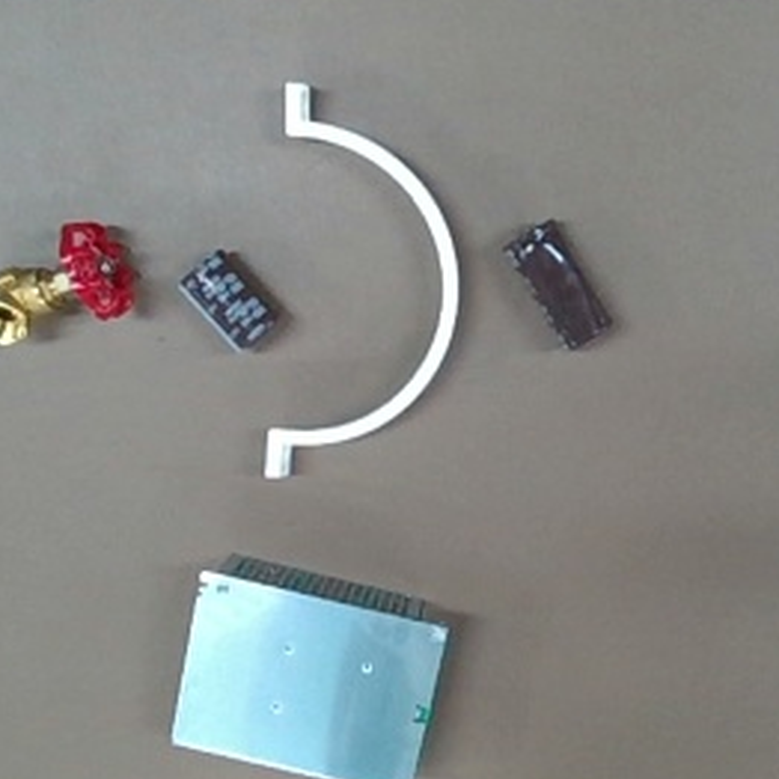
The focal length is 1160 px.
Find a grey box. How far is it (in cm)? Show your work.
Pixel: (310, 670)
Edge pixels: (187, 646), (431, 702)
Apparent span = √((431 - 187)² + (702 - 646)²) = 250 px
Real span ≈ 13.0 cm
Distance from the camera = focal length · real span / apparent span = 1160 · 13.0 / 250 = 60.3 cm
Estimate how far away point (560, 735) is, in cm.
63.8
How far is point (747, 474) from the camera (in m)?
0.607
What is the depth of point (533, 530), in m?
0.618
